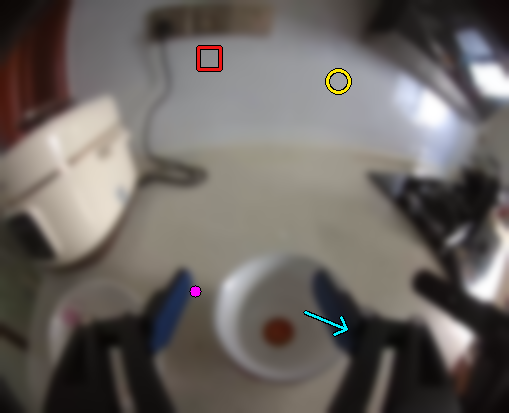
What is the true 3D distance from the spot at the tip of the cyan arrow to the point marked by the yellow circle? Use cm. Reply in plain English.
~51.7 centimetres

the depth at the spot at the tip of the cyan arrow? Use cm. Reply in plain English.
The camera is 6.7 centimetres from the spot at the tip of the cyan arrow.

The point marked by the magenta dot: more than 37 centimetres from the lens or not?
no

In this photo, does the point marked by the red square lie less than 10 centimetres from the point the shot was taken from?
no

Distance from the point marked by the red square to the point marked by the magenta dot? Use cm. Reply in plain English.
Just about 42.8 centimetres.

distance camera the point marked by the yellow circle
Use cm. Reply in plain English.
I'd estimate 36.2 centimetres.

